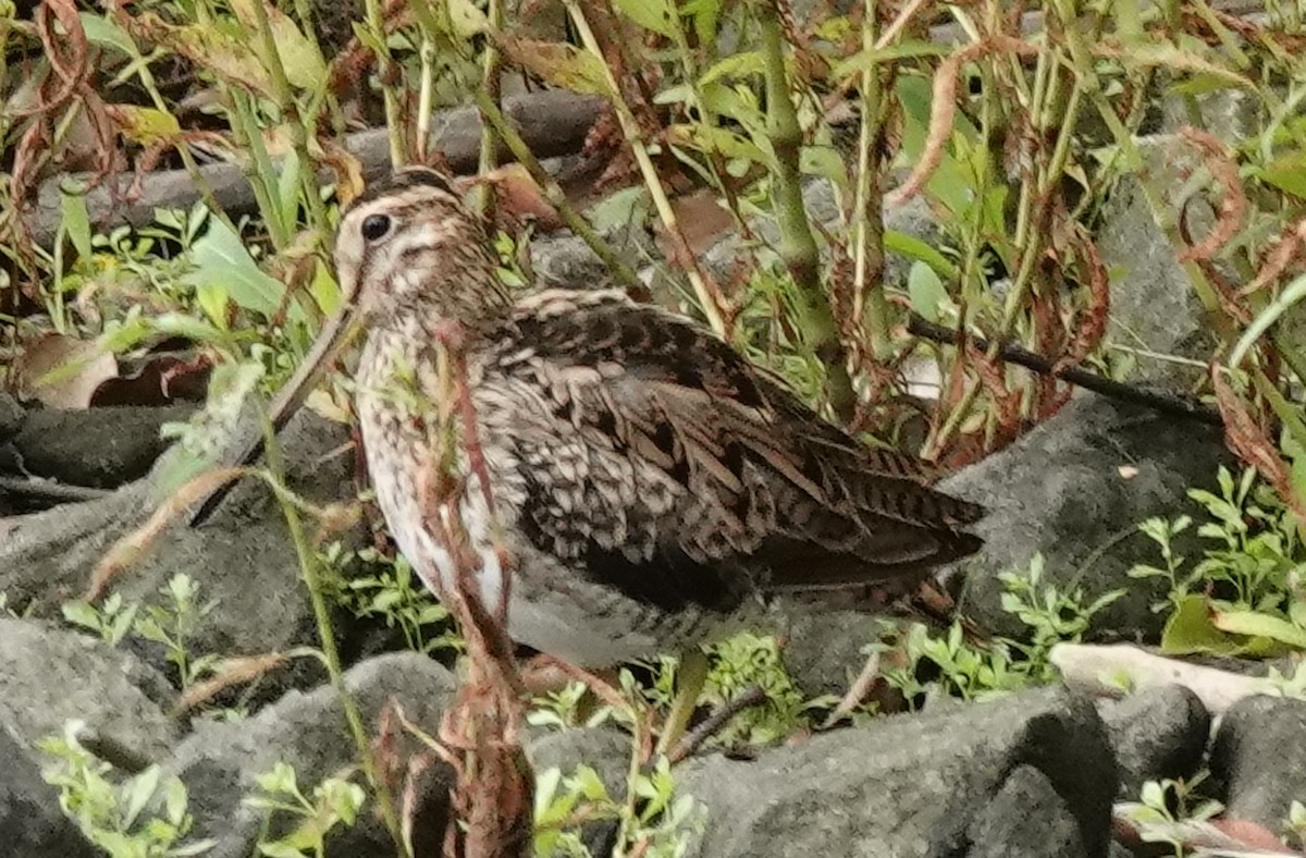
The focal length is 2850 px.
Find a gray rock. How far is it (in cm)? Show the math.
Location: (1085, 509)
Opposite edges: (962, 595), (1210, 427)
Apparent size = √((1210 - 962)² + (595 - 427)²) = 300 px
True size ≈ 8.3 cm
Distance = focal length × true size / apparent size = 2850 × 8.3 / 300 = 78.9 cm
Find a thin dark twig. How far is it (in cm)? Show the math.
Location: (1073, 377)
Opposite edges: (909, 325), (1222, 420)
Apparent size = √((1222 - 909)² + (420 - 325)²) = 327 px
True size ≈ 9.3 cm
Distance = focal length × true size / apparent size = 2850 × 9.3 / 327 = 81.1 cm
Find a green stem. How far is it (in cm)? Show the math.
Location: (554, 190)
Opposite edges: (476, 93), (635, 289)
Apparent size = √((635 - 476)² + (289 - 93)²) = 252 px
True size ≈ 6.7 cm
Distance = focal length × true size / apparent size = 2850 × 6.7 / 252 = 75.8 cm
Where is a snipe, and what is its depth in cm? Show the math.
Location: (606, 445)
Opposite edges: (340, 279), (909, 576)
Apparent size = √((909 - 340)² + (576 - 279)²) = 642 px
True size ≈ 16.2 cm
Distance = focal length × true size / apparent size = 2850 × 16.2 / 642 = 71.9 cm
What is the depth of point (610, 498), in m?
0.70
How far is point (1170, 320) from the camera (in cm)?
89.4
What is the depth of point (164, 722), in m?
0.69
